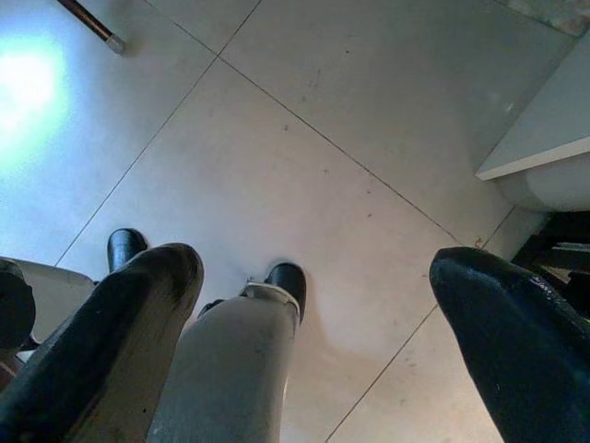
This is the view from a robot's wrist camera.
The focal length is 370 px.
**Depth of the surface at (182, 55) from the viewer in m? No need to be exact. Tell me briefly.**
Roughly 0.65 metres from the viewpoint.

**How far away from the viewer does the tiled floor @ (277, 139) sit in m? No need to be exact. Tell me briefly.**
Roughly 0.64 metres.

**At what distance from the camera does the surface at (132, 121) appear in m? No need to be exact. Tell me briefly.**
Around 0.66 metres.

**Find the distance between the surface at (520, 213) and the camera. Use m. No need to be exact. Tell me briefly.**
It's about 0.62 metres away.

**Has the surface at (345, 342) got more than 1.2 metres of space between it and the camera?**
Nope.

